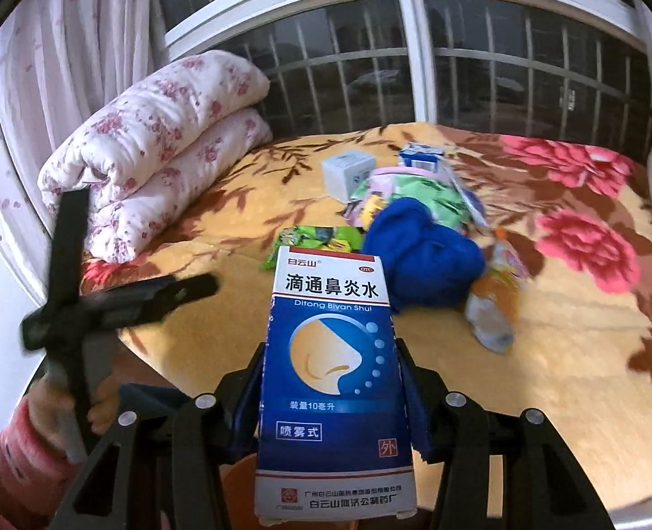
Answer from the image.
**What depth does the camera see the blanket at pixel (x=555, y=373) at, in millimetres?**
roughly 162 millimetres

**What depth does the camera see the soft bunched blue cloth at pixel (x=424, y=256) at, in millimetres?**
roughly 212 millimetres

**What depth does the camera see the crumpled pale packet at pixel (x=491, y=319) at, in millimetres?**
roughly 186 millimetres

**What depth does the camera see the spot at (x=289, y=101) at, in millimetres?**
roughly 825 millimetres

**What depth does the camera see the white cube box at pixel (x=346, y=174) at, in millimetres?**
roughly 377 millimetres

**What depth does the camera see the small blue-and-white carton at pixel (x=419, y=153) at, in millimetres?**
roughly 414 millimetres

